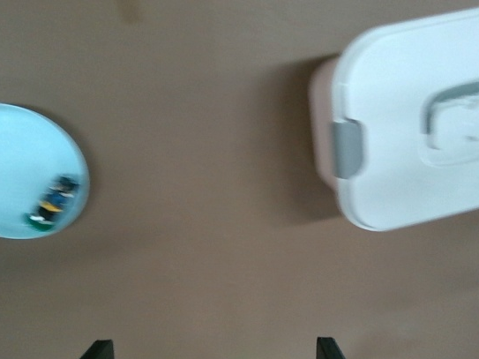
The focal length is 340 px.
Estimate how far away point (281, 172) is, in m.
0.545
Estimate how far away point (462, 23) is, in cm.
35.9
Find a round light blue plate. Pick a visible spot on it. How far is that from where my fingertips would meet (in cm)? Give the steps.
Where the fingertips would meet: pixel (217, 344), depth ≈ 16.4 cm
Round light blue plate: pixel (11, 152), depth ≈ 46.2 cm
Forward = object depth - fingertip depth = 46.2 - 16.4 = 29.8 cm
Right of the fingertips ≈ -30.0 cm
Down from the fingertips ≈ -14.9 cm
Distance = √(forward² + right² + down²) = √(29.8² + (-30.0)² + (-14.9)²) = 44.8 cm
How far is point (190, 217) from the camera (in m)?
0.543
